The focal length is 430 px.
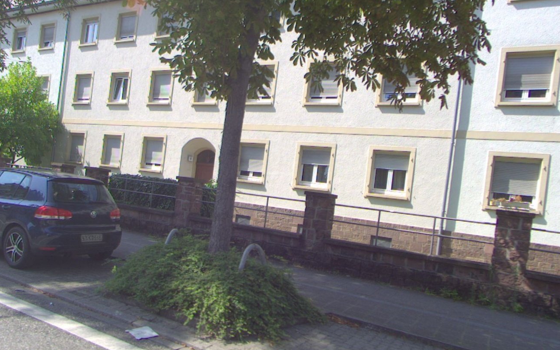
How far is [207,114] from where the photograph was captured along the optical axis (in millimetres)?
18203

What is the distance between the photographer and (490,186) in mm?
13228

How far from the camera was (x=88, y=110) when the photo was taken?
2168cm

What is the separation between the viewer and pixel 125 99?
20.5 metres

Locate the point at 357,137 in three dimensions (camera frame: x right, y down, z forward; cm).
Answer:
(266, -125, 1518)

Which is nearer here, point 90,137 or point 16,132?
point 16,132

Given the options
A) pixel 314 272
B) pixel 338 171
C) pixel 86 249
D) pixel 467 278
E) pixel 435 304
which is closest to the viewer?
pixel 86 249

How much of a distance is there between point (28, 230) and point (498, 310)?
24.8 feet

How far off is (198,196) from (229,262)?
594 centimetres

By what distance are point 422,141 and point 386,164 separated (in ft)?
4.40

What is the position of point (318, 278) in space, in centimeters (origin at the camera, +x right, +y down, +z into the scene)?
(72, 187, 794)

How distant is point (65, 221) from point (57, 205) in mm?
256

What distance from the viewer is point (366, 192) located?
1483 centimetres

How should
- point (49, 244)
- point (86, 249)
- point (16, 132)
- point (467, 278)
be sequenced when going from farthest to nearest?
1. point (16, 132)
2. point (467, 278)
3. point (86, 249)
4. point (49, 244)

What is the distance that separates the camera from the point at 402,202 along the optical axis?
1427 centimetres

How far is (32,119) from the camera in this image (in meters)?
19.9

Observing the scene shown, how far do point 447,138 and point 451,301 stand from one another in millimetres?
7494

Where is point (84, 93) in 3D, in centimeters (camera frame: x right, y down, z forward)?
(-1037, -415, 2220)

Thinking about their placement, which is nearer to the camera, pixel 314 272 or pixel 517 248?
pixel 517 248

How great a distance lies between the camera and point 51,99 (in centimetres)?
2316

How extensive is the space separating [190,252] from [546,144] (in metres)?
11.5

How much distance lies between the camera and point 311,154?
1608 cm

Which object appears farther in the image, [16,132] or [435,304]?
[16,132]
